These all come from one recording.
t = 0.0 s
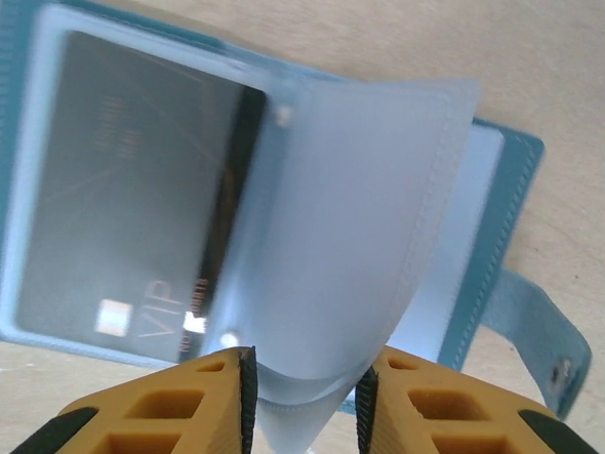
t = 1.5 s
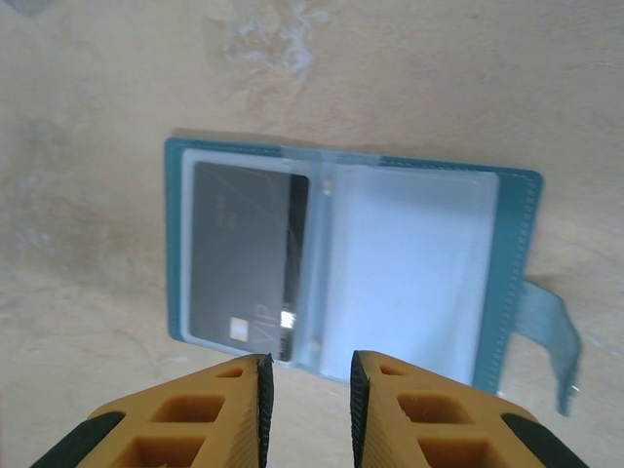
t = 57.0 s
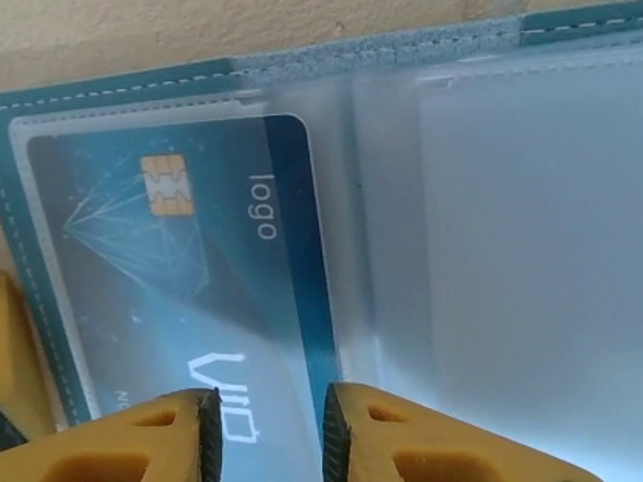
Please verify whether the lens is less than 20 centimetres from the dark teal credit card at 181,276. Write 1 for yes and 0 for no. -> 1
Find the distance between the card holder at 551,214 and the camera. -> approximately 8.8 centimetres
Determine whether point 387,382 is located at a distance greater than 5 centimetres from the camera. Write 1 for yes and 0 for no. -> 1
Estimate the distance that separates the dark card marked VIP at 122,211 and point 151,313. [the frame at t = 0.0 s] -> approximately 3.2 centimetres
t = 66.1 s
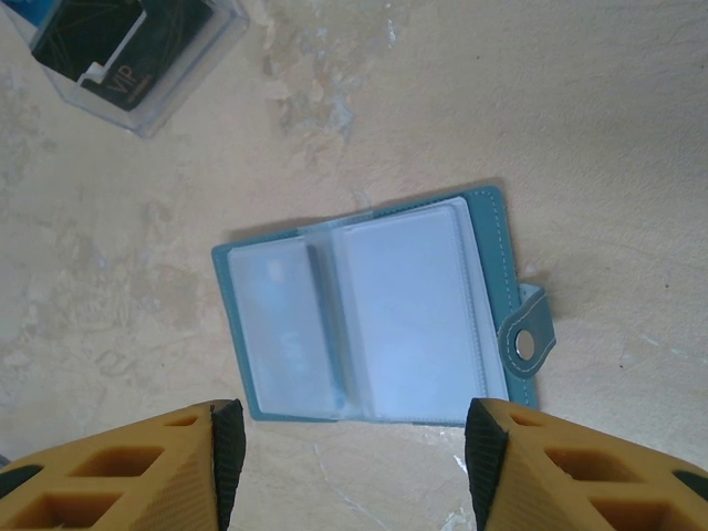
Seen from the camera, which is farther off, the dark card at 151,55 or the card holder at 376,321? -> the dark card
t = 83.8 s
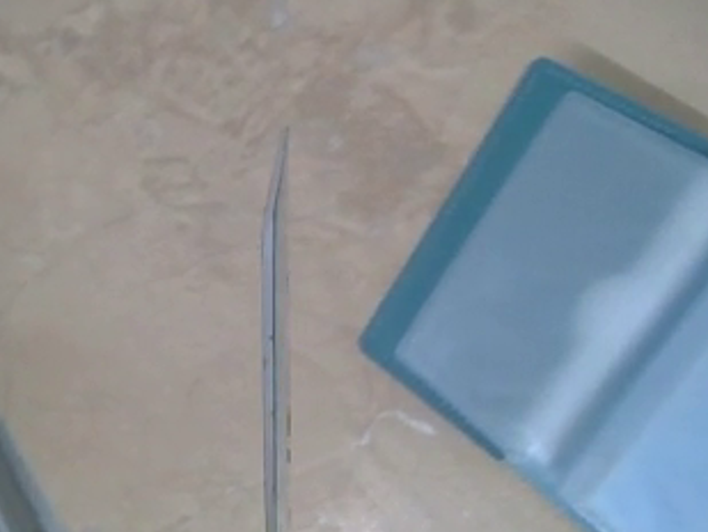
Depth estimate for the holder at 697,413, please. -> approximately 23.3 centimetres
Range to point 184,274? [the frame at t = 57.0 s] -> approximately 10.9 centimetres
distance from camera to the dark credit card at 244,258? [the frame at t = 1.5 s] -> approximately 17.0 centimetres
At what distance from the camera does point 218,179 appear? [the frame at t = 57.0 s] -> approximately 10.0 centimetres
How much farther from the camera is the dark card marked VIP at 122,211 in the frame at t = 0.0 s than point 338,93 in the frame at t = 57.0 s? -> 2.2 centimetres
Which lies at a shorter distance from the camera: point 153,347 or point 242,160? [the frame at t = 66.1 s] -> point 242,160
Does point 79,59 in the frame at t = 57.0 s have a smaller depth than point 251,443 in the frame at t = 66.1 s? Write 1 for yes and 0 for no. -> 1
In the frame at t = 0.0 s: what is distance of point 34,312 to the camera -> approximately 11.9 centimetres
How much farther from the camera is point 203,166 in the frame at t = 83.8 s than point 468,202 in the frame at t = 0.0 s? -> 23.9 centimetres
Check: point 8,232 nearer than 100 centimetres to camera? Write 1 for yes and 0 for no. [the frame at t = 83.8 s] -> 1
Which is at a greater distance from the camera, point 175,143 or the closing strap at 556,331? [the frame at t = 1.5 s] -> point 175,143
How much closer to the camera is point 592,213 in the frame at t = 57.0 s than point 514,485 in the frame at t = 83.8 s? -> 17.5 centimetres
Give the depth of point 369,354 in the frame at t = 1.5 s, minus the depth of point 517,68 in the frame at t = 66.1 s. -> -8.5 centimetres
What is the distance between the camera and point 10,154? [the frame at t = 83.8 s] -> approximately 43.2 centimetres
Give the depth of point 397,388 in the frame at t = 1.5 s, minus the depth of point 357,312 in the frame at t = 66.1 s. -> -13.9 centimetres
